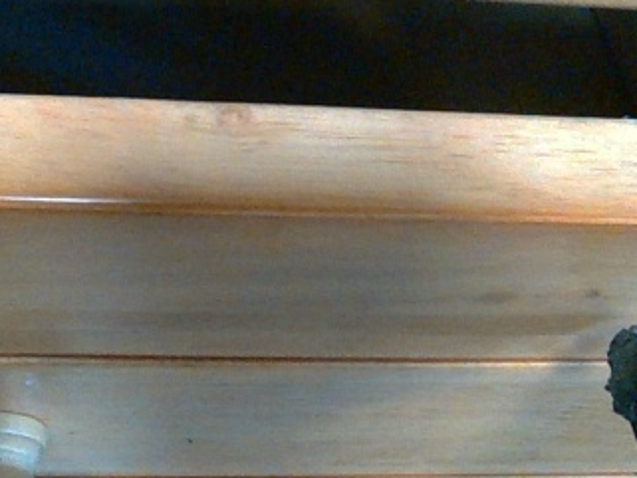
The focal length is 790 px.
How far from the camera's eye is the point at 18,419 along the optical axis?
0.12 m

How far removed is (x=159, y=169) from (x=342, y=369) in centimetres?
5.0

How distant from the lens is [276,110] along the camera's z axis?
0.07 meters

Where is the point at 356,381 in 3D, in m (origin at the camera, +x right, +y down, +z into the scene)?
(0.005, 0.020, 0.115)

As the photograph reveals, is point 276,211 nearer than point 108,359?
Yes

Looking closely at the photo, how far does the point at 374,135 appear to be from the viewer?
0.07 metres

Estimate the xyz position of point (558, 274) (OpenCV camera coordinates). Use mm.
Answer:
(26, 4, 93)

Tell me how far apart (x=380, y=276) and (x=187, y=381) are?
3.9 cm

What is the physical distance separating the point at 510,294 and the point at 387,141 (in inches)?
1.18

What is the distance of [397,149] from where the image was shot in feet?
0.25

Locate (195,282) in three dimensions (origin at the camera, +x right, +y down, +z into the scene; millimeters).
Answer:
(-13, 5, 84)

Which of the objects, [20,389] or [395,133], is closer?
[395,133]

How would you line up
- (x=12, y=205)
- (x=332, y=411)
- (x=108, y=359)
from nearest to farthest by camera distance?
(x=12, y=205) < (x=108, y=359) < (x=332, y=411)

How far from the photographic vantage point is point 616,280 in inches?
3.79

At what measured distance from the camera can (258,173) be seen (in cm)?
7.2

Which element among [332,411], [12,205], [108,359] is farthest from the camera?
[332,411]

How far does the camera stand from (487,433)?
141 millimetres

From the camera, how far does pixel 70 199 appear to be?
0.232ft

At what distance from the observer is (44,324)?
92 millimetres

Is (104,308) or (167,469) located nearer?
(104,308)
